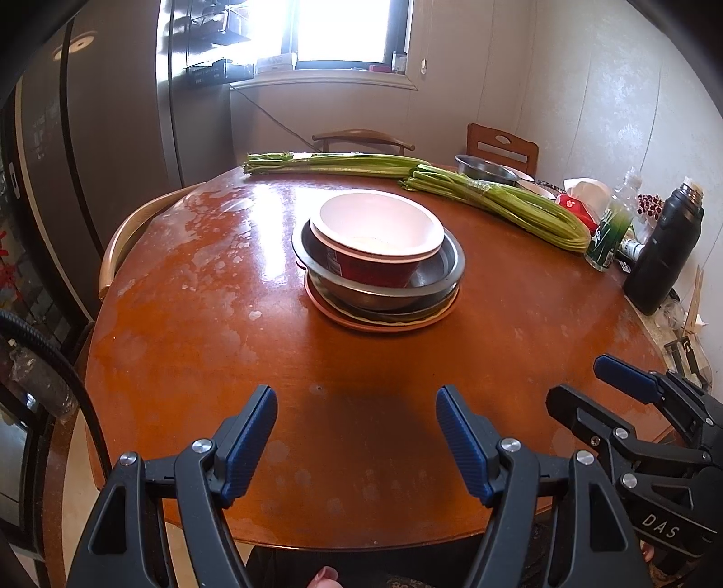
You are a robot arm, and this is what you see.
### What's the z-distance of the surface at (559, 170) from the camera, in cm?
About 90.9 centimeters.

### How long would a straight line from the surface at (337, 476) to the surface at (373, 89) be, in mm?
About 1466 millimeters.

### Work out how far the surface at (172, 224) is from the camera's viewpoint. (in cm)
About 37.5 centimeters.

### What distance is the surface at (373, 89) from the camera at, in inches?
About 39.6 inches.

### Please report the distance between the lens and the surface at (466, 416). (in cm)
About 8.9 centimeters.

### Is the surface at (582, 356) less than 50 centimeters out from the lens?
Yes.

